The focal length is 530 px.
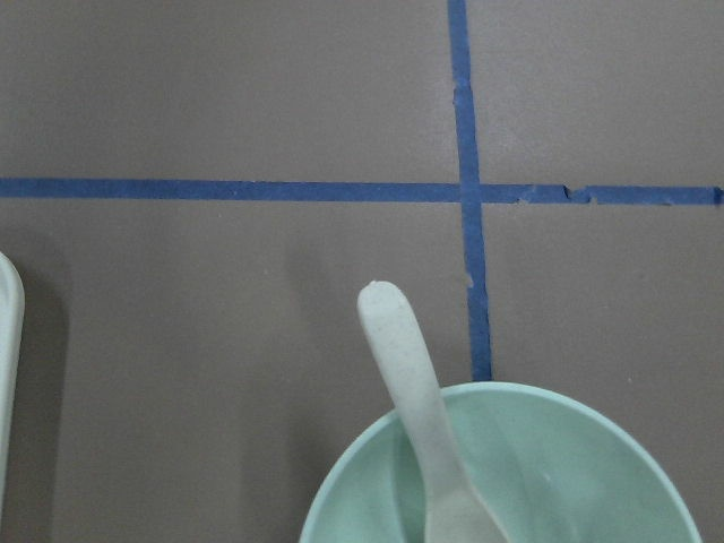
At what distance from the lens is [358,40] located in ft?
0.899

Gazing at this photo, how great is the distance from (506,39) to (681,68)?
0.312ft

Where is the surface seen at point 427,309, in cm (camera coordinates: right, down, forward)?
(3.0, 1.6, 24.2)

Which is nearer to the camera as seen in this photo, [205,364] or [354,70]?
[205,364]

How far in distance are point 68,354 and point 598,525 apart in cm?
23.0

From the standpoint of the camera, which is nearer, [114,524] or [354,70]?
[114,524]

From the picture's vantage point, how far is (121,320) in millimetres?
235

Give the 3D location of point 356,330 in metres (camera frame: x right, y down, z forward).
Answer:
(-0.003, 0.025, 0.238)

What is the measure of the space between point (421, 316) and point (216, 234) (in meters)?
0.102

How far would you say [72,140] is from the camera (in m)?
0.254

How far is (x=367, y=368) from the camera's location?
23.4cm

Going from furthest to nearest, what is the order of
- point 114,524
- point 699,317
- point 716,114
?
1. point 716,114
2. point 699,317
3. point 114,524

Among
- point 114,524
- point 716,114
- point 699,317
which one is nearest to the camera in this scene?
point 114,524

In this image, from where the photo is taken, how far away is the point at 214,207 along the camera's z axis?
0.249 metres

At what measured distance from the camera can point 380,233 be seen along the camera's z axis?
25.0cm

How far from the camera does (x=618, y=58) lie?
27.9 cm

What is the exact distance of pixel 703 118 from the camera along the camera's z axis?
273 mm

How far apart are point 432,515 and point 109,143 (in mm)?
225

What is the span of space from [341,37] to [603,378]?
0.212 metres

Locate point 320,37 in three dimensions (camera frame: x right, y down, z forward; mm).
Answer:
(-22, -123, 273)

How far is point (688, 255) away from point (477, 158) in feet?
0.367

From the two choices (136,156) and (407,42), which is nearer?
(136,156)

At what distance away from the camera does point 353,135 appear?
0.261m
